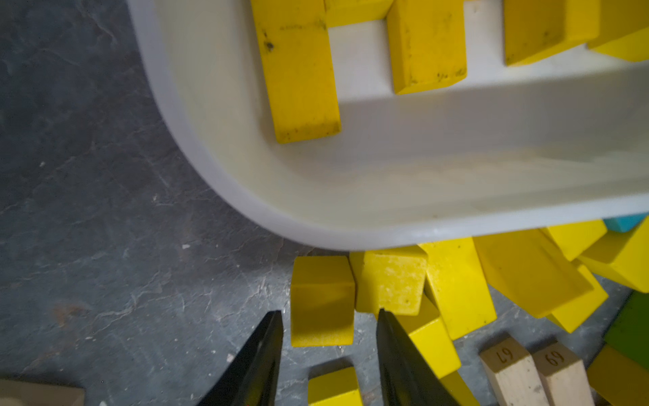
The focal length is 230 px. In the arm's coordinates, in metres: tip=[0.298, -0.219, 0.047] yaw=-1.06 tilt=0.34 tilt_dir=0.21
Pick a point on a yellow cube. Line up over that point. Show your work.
Yellow cube: pixel (321, 301)
Going straight down, the gripper lands at: (325, 314)
Offset right in the image ≈ -0.001 m
Offset up in the image ≈ 0.006 m
Image right, in the arm's axes = (cos(yaw), sin(yaw)) = (cos(-1.06), sin(-1.06)) = (0.489, -0.872)
Image up, in the arm's axes = (-sin(yaw), cos(yaw)) = (0.872, 0.489)
Move = offset right · image right + offset up · image up = -0.001 · (0.489, -0.872) + 0.006 · (0.872, 0.489) = (0.005, 0.004) m
New position = tip + move = (0.298, -0.219) + (0.005, 0.004) = (0.303, -0.215) m
Length of the move = √(0.005² + 0.004²) = 0.006 m
Already lined up (within 0.02 m)? 0.006 < 0.02, so yes
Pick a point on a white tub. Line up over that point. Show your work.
White tub: pixel (245, 200)
Going straight down, the gripper lands at: (325, 314)
Offset right in the image ≈ -0.023 m
Offset up in the image ≈ 0.055 m
Image right, in the arm's axes = (cos(yaw), sin(yaw)) = (cos(-1.06), sin(-1.06)) = (0.489, -0.872)
Image up, in the arm's axes = (-sin(yaw), cos(yaw)) = (0.872, 0.489)
Move = offset right · image right + offset up · image up = -0.023 · (0.489, -0.872) + 0.055 · (0.872, 0.489) = (0.037, 0.047) m
New position = tip + move = (0.298, -0.219) + (0.037, 0.047) = (0.335, -0.172) m
Length of the move = √(0.037² + 0.047²) = 0.060 m
Already lined up (within 0.02 m)? 0.060 ≥ 0.02, so no
